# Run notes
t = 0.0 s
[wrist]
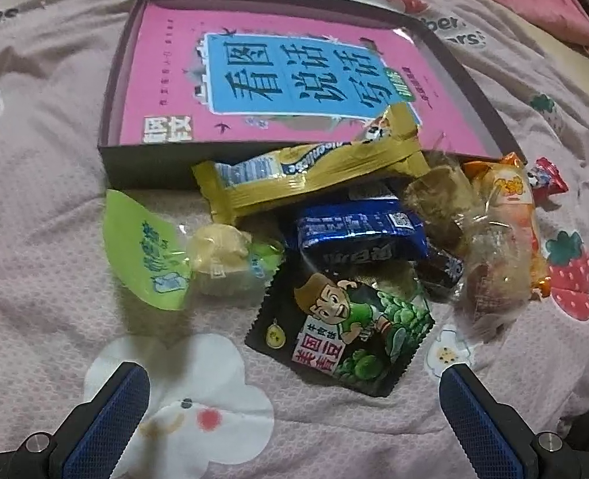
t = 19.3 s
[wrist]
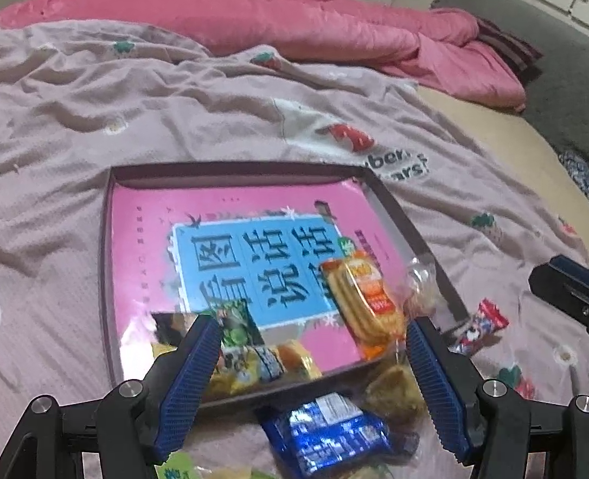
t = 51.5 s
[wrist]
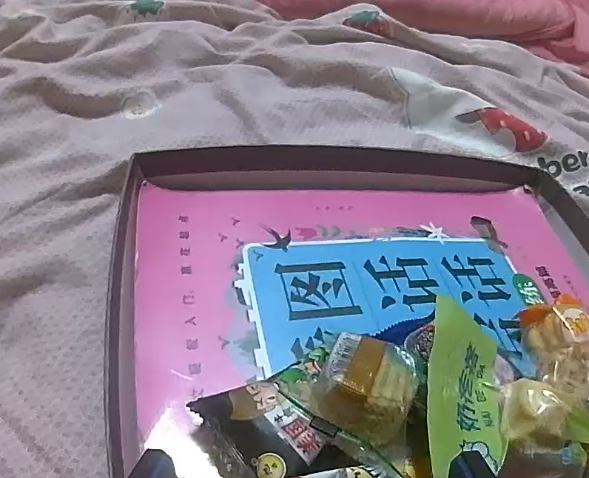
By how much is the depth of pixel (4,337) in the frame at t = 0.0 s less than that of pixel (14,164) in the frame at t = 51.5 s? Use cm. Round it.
15 cm
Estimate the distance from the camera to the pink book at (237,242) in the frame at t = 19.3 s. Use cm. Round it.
30 cm
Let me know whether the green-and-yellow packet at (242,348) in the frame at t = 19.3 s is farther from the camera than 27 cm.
nope
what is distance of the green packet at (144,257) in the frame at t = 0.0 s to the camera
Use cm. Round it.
14 cm
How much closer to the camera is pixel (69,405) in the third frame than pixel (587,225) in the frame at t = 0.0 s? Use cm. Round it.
7 cm
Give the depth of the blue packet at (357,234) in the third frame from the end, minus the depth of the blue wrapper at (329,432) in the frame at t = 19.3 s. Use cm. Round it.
-3 cm
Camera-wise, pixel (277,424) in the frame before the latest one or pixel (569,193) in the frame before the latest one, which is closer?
pixel (277,424) in the frame before the latest one
